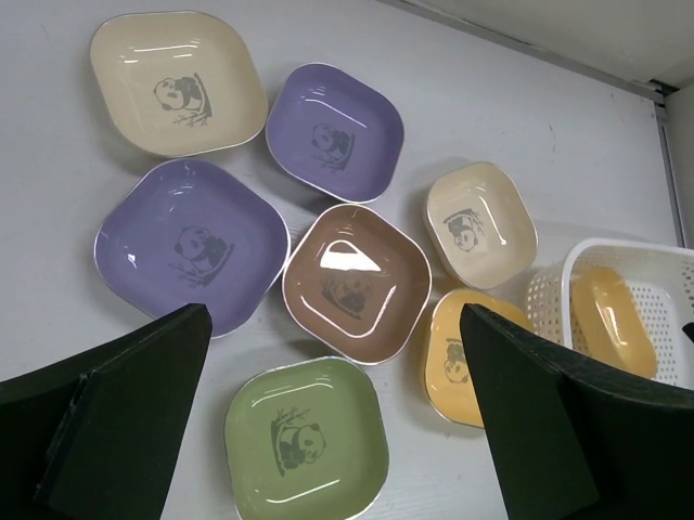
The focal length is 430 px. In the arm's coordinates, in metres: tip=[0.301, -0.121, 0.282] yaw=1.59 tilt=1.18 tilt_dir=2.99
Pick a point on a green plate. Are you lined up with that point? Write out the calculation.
Green plate: pixel (305, 436)
Where the gripper would land if it went straight down: (233, 353)
Error right in the picture ≈ 0.071 m
Error up in the picture ≈ -0.076 m
Picture right, in the arm's axes = (cos(yaw), sin(yaw)) = (cos(1.59), sin(1.59)) = (-0.019, 1.000)
Picture up, in the arm's axes = (-sin(yaw), cos(yaw)) = (-1.000, -0.019)
Move = error right × picture right + error up × picture up = 0.071 × (-0.019, 1.000) + (-0.076) × (-1.000, -0.019) = (0.075, 0.072) m
New position = tip + move = (0.301, -0.121) + (0.075, 0.072) = (0.376, -0.049) m
Length of the move = √(0.075² + 0.072²) = 0.104 m
Lined up (within 0.02 m)? 0.104 ≥ 0.02, so no
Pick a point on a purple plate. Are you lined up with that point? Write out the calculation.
Purple plate: pixel (191, 237)
Where the gripper would land if it went straight down: (233, 353)
Error right in the picture ≈ -0.046 m
Error up in the picture ≈ 0.106 m
Picture right, in the arm's axes = (cos(yaw), sin(yaw)) = (cos(1.59), sin(1.59)) = (-0.019, 1.000)
Picture up, in the arm's axes = (-sin(yaw), cos(yaw)) = (-1.000, -0.019)
Move = error right × picture right + error up × picture up = -0.046 × (-0.019, 1.000) + 0.106 × (-1.000, -0.019) = (-0.105, -0.048) m
New position = tip + move = (0.301, -0.121) + (-0.105, -0.048) = (0.196, -0.169) m
Length of the move = √((-0.105)² + (-0.048)²) = 0.115 m
Lined up (within 0.02 m)? 0.115 ≥ 0.02, so no
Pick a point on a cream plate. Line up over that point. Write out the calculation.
Cream plate: pixel (179, 81)
Where the gripper would land if it went straight down: (233, 353)
Error right in the picture ≈ -0.072 m
Error up in the picture ≈ 0.265 m
Picture right, in the arm's axes = (cos(yaw), sin(yaw)) = (cos(1.59), sin(1.59)) = (-0.019, 1.000)
Picture up, in the arm's axes = (-sin(yaw), cos(yaw)) = (-1.000, -0.019)
Move = error right × picture right + error up × picture up = -0.072 × (-0.019, 1.000) + 0.265 × (-1.000, -0.019) = (-0.264, -0.077) m
New position = tip + move = (0.301, -0.121) + (-0.264, -0.077) = (0.037, -0.198) m
Length of the move = √((-0.264)² + (-0.077)²) = 0.275 m
Lined up to begin with (within 0.02 m)? 0.275 ≥ 0.02, so no
